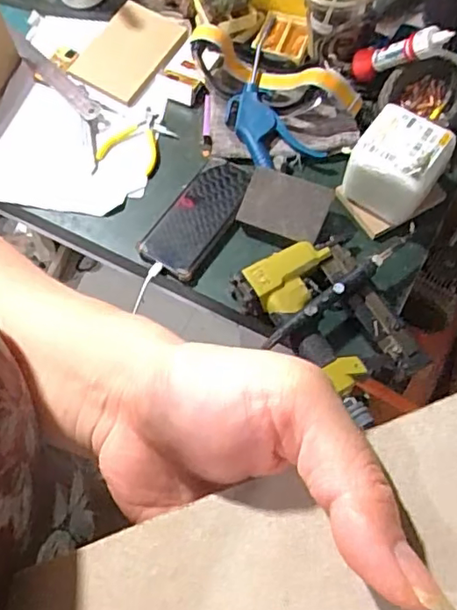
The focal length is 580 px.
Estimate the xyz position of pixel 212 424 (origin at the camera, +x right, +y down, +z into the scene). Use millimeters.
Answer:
(-4, 33, 161)

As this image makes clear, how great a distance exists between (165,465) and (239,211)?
21.04 inches

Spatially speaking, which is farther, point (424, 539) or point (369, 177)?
point (369, 177)

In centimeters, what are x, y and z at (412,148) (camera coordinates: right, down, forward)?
(19.6, -16.6, 63.3)

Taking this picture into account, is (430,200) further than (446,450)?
Yes

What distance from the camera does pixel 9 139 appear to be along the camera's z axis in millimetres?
816

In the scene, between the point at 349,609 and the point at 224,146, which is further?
the point at 224,146

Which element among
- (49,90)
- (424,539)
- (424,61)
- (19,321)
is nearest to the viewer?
(424,539)

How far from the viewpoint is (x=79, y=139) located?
78.7 centimetres

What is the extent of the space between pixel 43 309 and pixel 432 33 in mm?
600

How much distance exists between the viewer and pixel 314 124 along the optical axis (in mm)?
764

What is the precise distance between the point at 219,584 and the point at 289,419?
0.055m

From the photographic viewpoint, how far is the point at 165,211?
0.741 m

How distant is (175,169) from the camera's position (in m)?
0.760

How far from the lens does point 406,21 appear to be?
716mm

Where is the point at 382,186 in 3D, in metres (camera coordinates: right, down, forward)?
(0.170, -0.130, 0.652)

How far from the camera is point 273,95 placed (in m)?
0.755

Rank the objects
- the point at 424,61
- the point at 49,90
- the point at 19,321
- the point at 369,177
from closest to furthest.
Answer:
the point at 19,321 < the point at 369,177 < the point at 424,61 < the point at 49,90

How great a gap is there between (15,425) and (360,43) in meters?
0.712

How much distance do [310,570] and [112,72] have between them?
846 millimetres

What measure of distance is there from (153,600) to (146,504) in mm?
30

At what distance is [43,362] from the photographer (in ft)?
0.750

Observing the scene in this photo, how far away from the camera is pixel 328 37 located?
73.8cm
